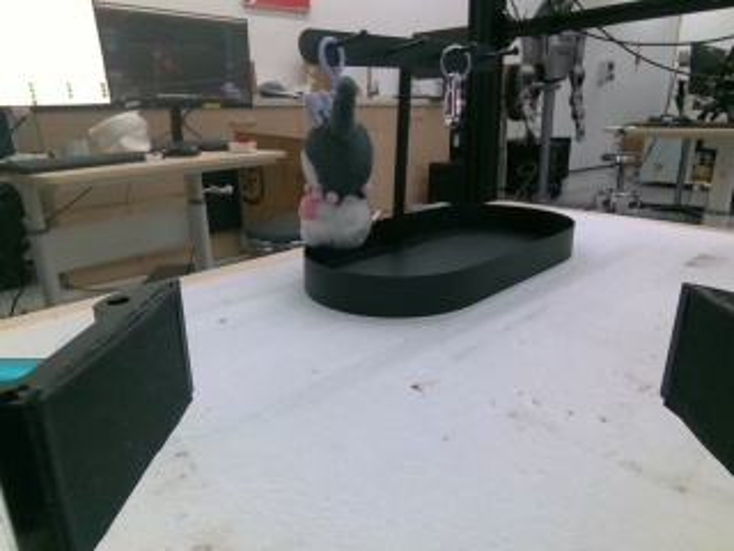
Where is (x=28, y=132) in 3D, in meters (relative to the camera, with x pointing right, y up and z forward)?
(-1.452, 0.617, 2.135)

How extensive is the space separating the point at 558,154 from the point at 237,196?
2.27 m

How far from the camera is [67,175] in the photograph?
1257 mm

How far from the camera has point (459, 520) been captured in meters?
0.17

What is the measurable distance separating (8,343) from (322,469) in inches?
9.44

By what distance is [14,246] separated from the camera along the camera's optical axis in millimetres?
2255

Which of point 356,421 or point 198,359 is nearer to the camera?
point 356,421

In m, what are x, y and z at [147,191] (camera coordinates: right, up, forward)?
(-1.019, 0.391, 2.320)

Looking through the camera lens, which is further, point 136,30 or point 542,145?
point 542,145

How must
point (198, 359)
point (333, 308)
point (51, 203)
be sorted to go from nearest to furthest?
1. point (198, 359)
2. point (333, 308)
3. point (51, 203)

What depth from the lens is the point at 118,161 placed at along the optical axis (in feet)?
4.80

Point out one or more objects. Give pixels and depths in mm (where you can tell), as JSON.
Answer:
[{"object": "black oval tray", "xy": [464, 269], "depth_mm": 341}, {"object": "grey plush keychain", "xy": [336, 173], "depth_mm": 373}, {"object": "silver carabiner", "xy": [450, 88]}]

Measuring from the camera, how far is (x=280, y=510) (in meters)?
0.17

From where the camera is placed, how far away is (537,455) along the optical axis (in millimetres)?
199

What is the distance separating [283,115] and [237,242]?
745 mm

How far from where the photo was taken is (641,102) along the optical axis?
3613mm

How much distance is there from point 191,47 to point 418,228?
162.4 cm

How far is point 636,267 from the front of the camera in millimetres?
434
